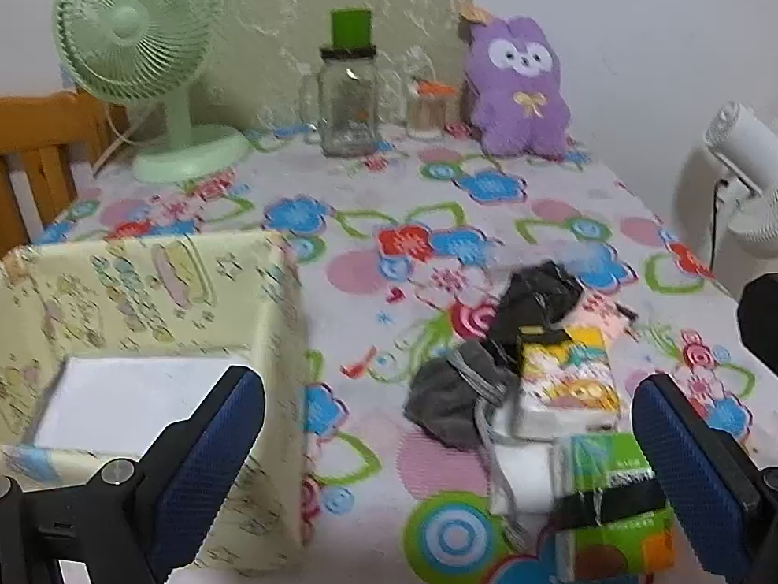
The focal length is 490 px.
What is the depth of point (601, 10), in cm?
70.5
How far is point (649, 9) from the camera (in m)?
0.712
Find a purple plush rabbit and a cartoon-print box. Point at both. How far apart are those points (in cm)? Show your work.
Purple plush rabbit: pixel (520, 111), depth ~ 62.1 cm
Cartoon-print box: pixel (201, 292), depth ~ 26.6 cm
Difference across the image ~ 31.7 cm
Depth difference = 62.1 - 26.6 = 35.5 cm
Straight-line distance = sqrt(difference across the image**2 + depth difference**2) = sqrt(31.7**2 + 35.5**2) = 47.6 cm
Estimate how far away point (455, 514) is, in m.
0.220
